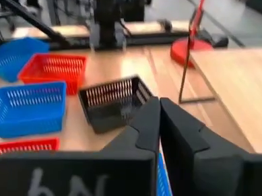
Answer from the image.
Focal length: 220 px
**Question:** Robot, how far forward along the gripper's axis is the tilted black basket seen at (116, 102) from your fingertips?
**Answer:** 37.7 centimetres.

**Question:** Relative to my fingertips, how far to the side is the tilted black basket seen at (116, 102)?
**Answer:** Left: 6.0 centimetres.

